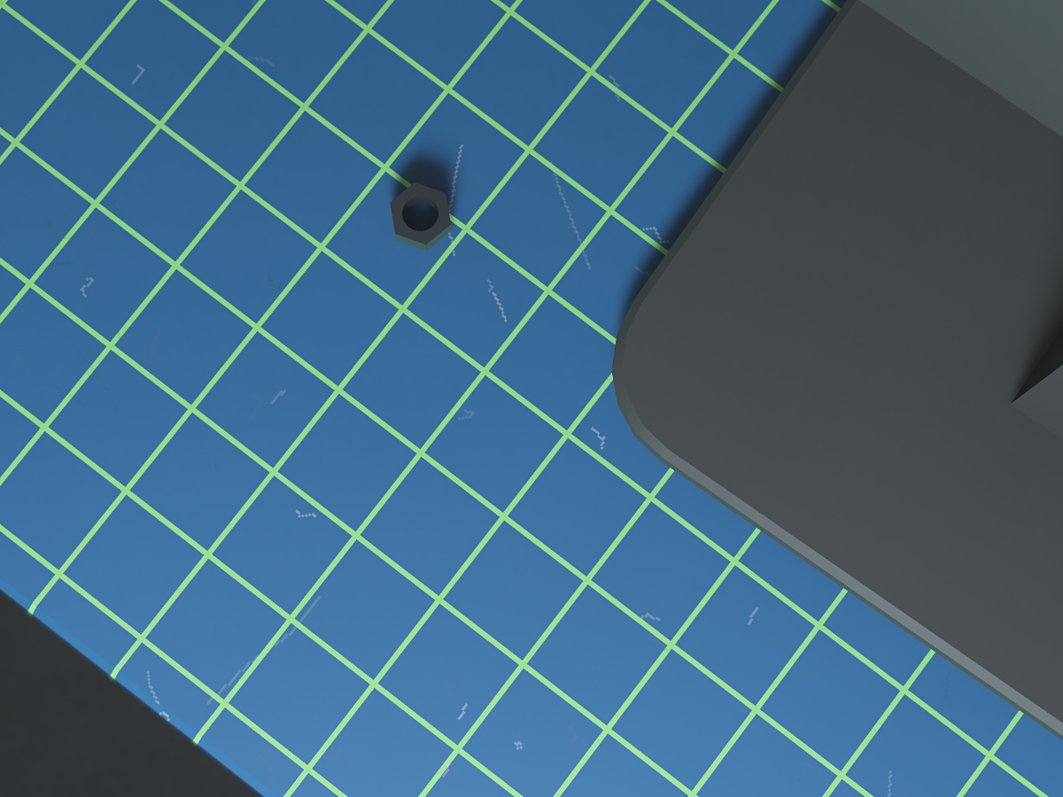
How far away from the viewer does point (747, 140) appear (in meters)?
0.565

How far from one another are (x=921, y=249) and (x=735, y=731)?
0.116 meters

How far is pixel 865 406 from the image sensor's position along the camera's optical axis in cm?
54.5

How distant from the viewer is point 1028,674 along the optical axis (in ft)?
1.760

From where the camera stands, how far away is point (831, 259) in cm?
55.1

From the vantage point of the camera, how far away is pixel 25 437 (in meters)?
0.552

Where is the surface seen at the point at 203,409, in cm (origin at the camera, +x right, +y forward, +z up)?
(-7.4, 55.3, -0.3)

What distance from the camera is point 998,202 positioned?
55.3 cm

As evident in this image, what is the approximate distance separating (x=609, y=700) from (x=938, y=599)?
76mm

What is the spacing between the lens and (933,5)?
0.448m

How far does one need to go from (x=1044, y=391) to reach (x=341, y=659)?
0.165 metres

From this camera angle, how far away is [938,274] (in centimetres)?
55.0

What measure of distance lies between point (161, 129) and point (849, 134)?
158mm

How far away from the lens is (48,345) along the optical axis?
555mm

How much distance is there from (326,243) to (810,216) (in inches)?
4.36

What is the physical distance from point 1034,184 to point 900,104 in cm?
3.5

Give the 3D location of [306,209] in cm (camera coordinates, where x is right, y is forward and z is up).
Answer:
(-5.2, 56.1, 4.3)

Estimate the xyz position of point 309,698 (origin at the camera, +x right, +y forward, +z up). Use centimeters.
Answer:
(-4.9, 54.3, -6.7)
